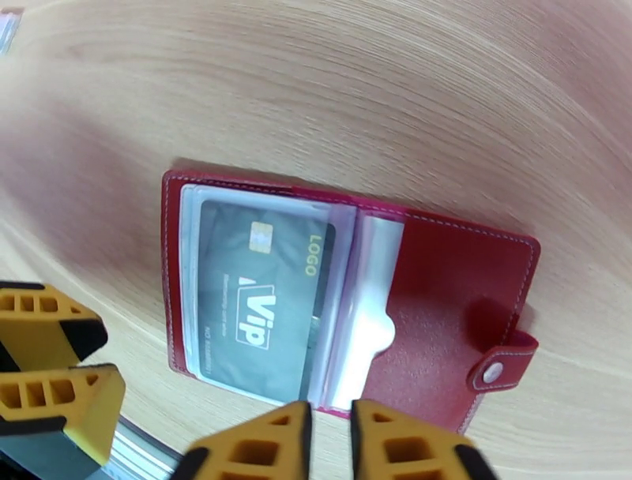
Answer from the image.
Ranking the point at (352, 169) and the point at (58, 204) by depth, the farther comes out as the point at (58, 204).
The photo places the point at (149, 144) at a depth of 131 mm.
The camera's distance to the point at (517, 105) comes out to 104 mm.
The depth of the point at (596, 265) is 113 mm.
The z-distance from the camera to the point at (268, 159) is 125 mm.
